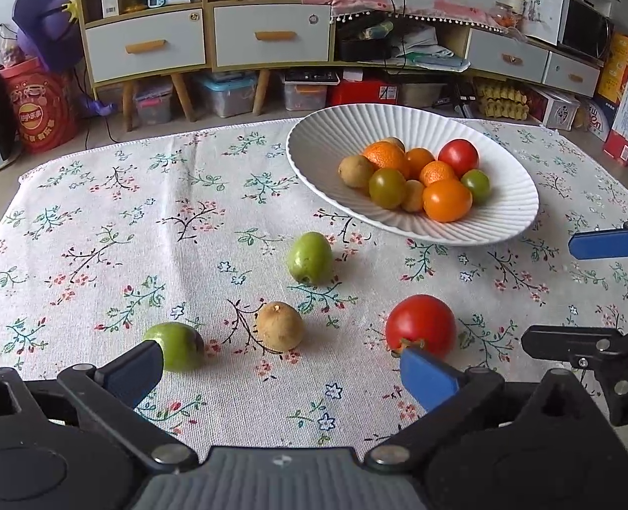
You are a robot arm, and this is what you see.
What's the camera depth reading for the point at x=242, y=84? Roughly is fine.
=> around 1104 millimeters
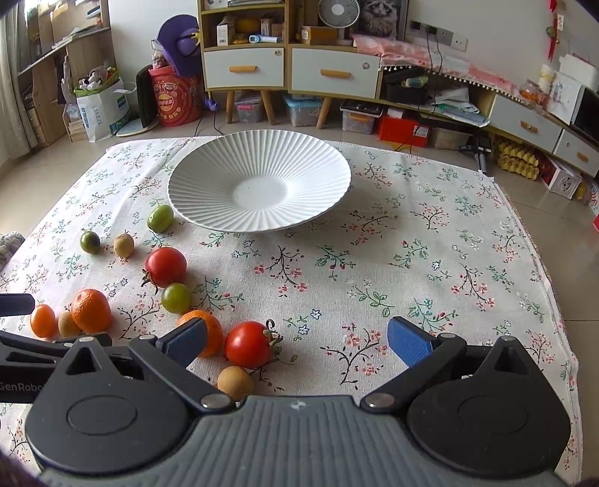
What's the camera depth reading for the point at x=146, y=43? Roughly is fine.
=> around 1063 millimeters
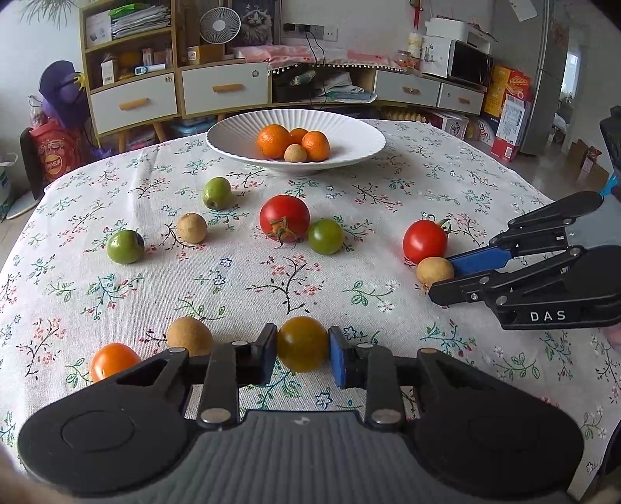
What's the camera depth reading for the point at x=333, y=48? Roughly is fine.
=> around 1078 millimeters
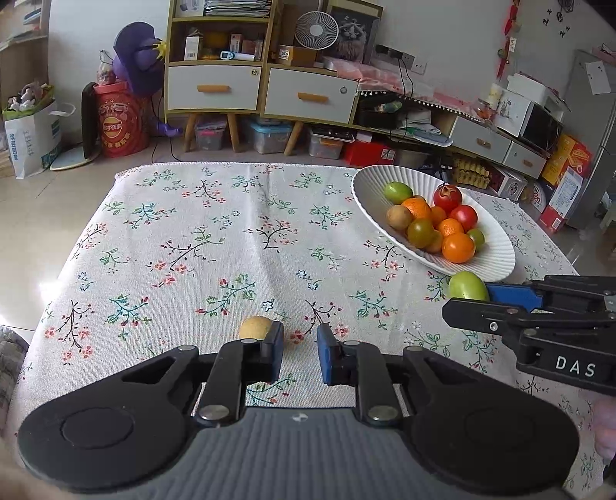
What's the camera depth reading for the point at x=233, y=112? Roughly is fine.
=> around 995 millimeters
